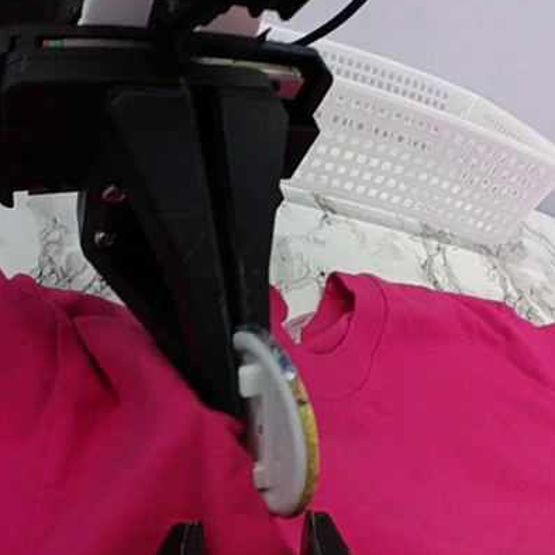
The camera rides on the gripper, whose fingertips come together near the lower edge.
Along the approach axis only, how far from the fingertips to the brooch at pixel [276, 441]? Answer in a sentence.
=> Along where the gripper points, the separation between its tips and the brooch at pixel [276, 441] is 0.9 centimetres.
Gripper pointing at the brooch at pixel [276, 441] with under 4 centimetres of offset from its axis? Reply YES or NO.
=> YES
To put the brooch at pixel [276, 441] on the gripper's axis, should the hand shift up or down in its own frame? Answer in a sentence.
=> In the gripper's own frame, pointing straight at the brooch at pixel [276, 441] requires the gripper to move up.
